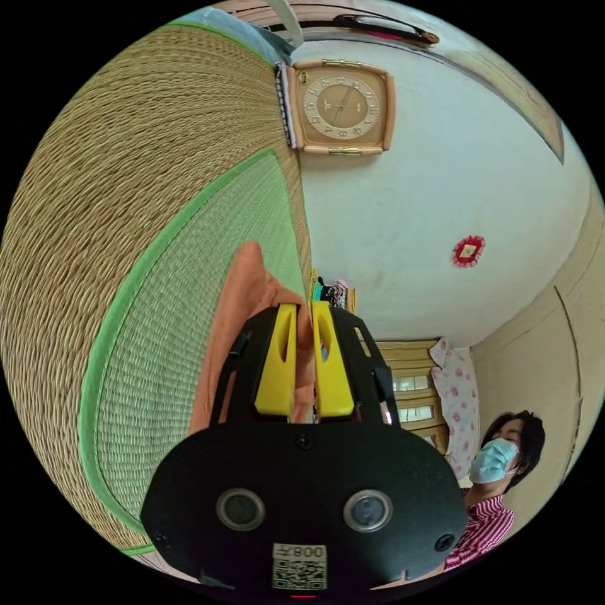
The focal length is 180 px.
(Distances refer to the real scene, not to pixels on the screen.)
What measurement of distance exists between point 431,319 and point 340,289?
1.490 m

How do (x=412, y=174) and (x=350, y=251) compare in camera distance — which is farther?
(x=350, y=251)

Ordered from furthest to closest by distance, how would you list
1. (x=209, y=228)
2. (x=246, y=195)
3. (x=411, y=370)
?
(x=411, y=370), (x=246, y=195), (x=209, y=228)

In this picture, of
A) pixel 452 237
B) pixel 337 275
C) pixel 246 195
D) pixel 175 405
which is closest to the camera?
pixel 175 405

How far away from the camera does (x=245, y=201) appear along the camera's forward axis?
0.960 feet

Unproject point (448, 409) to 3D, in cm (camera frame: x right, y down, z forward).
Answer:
(190.1, 136.7, 164.6)

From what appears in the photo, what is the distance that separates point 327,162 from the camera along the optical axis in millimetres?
701

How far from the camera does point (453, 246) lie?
0.987 m

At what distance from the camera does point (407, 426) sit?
178.7cm

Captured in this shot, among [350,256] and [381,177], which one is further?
[350,256]

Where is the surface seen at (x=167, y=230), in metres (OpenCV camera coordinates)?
(-0.138, -0.075, 0.133)

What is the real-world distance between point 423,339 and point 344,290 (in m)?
2.038

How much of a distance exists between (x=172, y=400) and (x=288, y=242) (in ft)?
2.021

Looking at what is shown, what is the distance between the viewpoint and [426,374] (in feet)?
6.795

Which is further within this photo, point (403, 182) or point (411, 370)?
point (411, 370)

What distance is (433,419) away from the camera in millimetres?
1743

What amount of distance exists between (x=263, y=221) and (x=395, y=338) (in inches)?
102.19

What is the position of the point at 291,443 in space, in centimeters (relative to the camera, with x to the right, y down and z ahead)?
(-0.5, 4.4, 4.6)

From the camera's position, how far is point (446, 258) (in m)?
1.097

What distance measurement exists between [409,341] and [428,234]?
193.4 cm

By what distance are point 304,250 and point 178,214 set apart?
87.7 centimetres

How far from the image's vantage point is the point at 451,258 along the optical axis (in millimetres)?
1082

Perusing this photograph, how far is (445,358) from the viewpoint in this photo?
2116 millimetres
